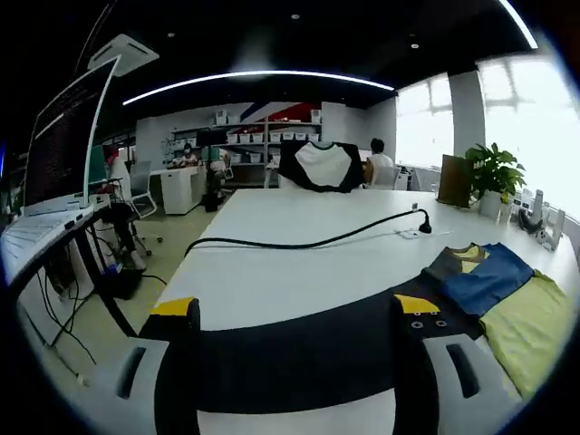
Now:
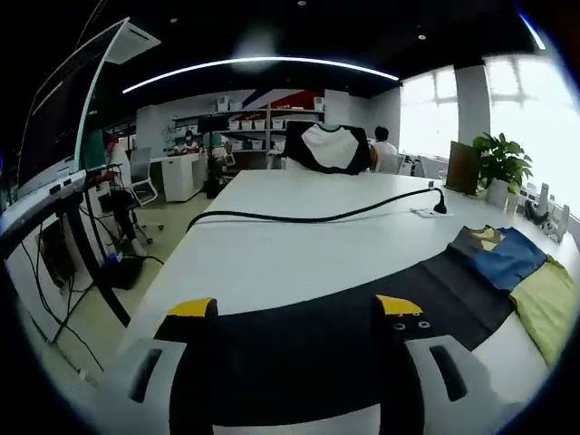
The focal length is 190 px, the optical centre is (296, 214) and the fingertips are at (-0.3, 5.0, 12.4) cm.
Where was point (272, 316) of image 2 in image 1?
[255, 331]
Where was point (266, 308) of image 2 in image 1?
[249, 326]
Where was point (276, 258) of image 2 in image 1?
[263, 283]
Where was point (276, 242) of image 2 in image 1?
[265, 268]
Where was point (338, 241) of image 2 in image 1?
[319, 267]
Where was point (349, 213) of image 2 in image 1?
[334, 238]
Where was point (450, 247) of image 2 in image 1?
[425, 272]
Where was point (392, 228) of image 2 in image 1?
[372, 253]
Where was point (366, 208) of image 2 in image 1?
[351, 233]
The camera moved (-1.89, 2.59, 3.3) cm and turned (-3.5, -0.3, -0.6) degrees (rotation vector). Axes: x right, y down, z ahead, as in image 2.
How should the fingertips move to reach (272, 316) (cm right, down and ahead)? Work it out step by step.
In image 1: (255, 331)
Lens distortion: too large to triangulate
Depth ≈ 12.9 cm
Right of the camera ≈ -1.8 cm
Down from the camera ≈ 7.7 cm
From the fingertips = (right, down, depth) − fingertips = (-1.8, 7.7, 12.9) − (-0.3, 5.0, 12.4) = (-1.5, 2.7, 0.5) cm
Between the fingers? no
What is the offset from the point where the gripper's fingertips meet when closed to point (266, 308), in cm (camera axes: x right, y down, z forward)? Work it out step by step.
In image 1: (249, 326)
Lens distortion: too large to triangulate
Depth ≈ 13.7 cm
Right of the camera ≈ -2.4 cm
Down from the camera ≈ 7.5 cm
From the fingertips = (right, down, depth) − fingertips = (-2.4, 7.5, 13.7) − (-0.3, 5.0, 12.4) = (-2.1, 2.5, 1.3) cm
Between the fingers? no
